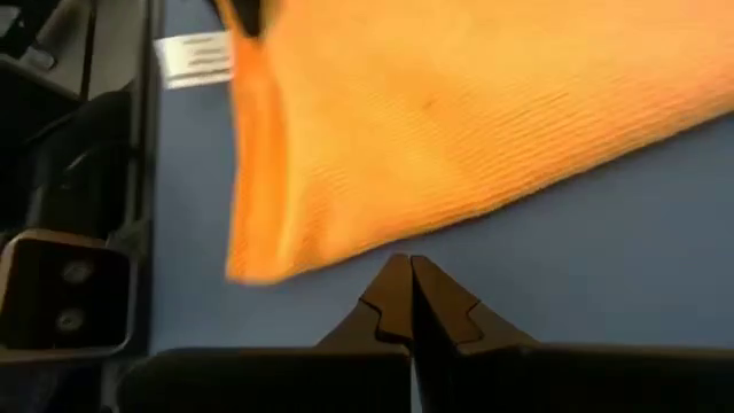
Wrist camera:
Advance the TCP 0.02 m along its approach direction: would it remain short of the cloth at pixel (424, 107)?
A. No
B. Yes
B. Yes
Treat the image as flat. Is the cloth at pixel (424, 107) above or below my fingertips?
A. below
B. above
B. above
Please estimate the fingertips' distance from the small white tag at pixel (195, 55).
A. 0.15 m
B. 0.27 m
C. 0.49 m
A. 0.15 m
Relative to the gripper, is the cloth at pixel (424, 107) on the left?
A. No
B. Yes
A. No
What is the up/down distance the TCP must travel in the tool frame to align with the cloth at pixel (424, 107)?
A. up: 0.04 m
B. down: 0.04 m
A. up: 0.04 m
